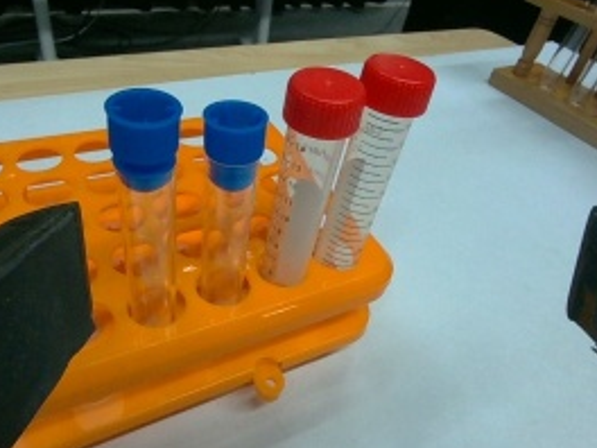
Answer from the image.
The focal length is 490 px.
Input: Rotate the picture 90 degrees clockwise: which edge, top or bottom, is the blue cap seen at <143, 109> now closer to?
A) top
B) bottom
Output: A
Input: Nudge the blue-capped tube seen at <234, 118> a little leftward in the picture: are the blue cap seen at <143, 109> and the blue-capped tube seen at <234, 118> then further apart or closer together?
A) closer together
B) further apart
Output: A
